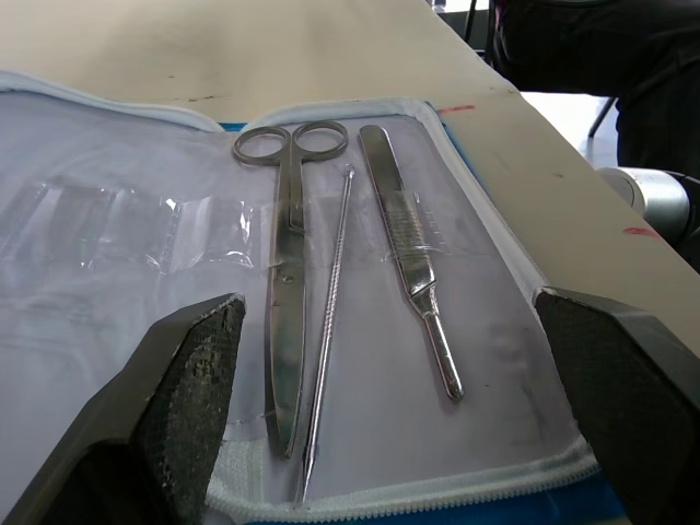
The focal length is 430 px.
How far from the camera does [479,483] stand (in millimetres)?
78

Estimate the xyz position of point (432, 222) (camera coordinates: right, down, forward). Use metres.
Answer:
(0.025, -0.012, 0.130)

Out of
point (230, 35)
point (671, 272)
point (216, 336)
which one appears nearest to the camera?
point (216, 336)

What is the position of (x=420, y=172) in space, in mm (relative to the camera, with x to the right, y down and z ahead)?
(24, -31, 149)

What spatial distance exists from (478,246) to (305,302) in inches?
2.03

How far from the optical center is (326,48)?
263 millimetres

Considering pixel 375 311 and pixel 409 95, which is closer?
pixel 375 311

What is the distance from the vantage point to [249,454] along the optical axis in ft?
0.271

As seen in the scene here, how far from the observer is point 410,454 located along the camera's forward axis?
0.272 ft

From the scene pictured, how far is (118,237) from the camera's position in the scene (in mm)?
124

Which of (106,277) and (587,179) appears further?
(587,179)

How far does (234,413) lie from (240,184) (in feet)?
0.269

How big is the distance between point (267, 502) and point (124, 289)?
67 mm

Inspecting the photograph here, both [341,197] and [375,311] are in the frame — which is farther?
[341,197]

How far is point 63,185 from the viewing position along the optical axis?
0.454ft

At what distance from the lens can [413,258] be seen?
12.0cm

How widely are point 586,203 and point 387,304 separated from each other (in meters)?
0.085

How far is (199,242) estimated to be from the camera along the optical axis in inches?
4.92

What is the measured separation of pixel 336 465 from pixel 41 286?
88 mm

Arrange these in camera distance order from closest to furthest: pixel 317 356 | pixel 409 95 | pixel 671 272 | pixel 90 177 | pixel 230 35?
pixel 317 356, pixel 671 272, pixel 90 177, pixel 409 95, pixel 230 35

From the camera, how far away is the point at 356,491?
7.8 cm

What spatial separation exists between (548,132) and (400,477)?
0.156m

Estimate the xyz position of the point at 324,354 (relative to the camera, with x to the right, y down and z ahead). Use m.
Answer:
(-0.006, 0.021, 0.099)
